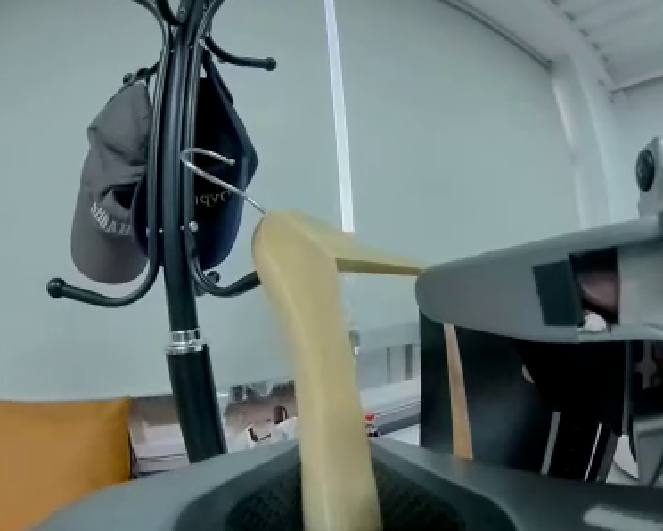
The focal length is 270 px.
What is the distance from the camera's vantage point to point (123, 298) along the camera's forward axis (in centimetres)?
24.5

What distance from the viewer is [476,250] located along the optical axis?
1045 millimetres

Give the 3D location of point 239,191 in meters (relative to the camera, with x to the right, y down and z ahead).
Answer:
(-0.106, -0.088, 0.306)

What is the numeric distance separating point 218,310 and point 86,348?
1.297 ft

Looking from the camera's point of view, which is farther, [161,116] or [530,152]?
[530,152]

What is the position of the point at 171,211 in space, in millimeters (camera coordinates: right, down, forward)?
(-169, -62, 267)

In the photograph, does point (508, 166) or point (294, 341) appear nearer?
point (294, 341)

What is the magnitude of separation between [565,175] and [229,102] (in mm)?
2036

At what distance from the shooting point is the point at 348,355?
10.0 centimetres

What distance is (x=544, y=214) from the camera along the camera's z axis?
4.172 ft

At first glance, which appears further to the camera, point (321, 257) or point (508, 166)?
point (508, 166)

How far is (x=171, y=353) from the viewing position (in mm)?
256

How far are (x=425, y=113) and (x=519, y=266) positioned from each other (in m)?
1.166

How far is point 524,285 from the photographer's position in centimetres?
7.5

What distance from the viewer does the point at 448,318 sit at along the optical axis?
0.108 m

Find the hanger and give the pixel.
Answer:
[311,375]

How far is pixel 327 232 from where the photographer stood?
0.517 ft

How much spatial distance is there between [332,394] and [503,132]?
159.0 cm
